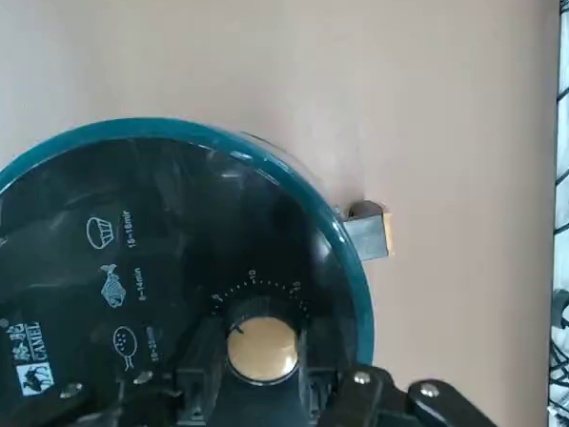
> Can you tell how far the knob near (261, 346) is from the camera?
around 154mm
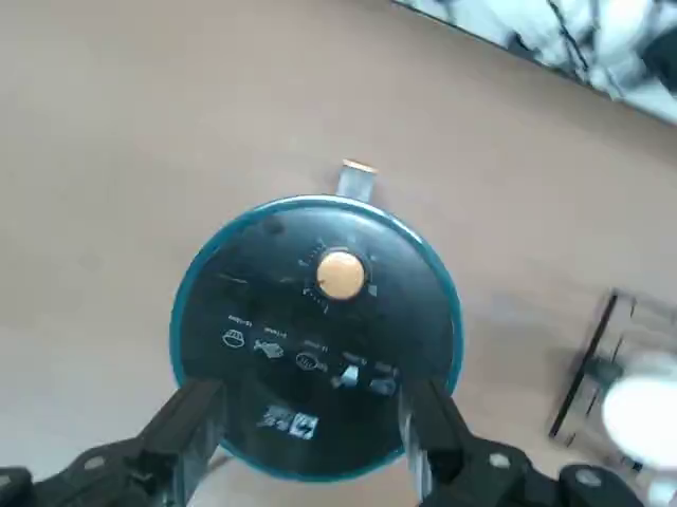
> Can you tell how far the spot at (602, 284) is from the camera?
around 554mm
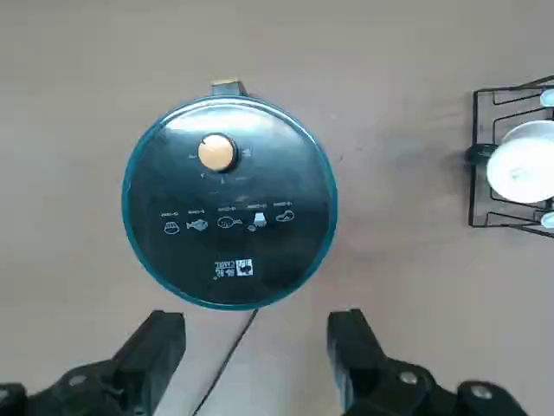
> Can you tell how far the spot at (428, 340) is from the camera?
around 612mm
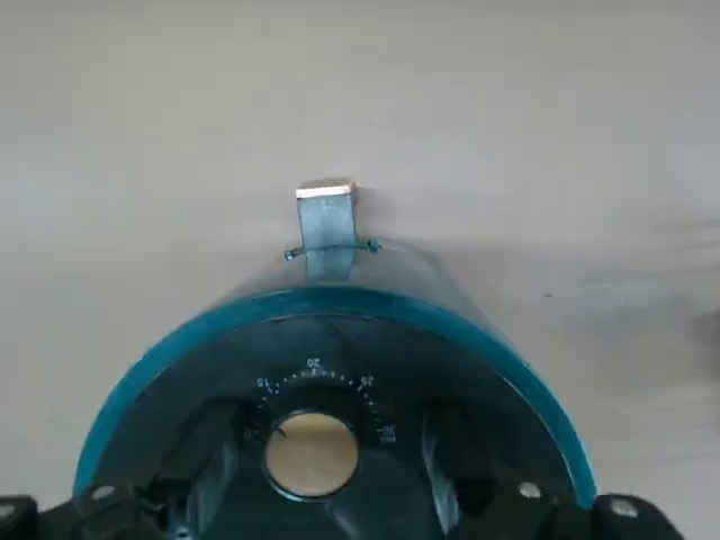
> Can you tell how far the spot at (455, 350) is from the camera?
around 157mm
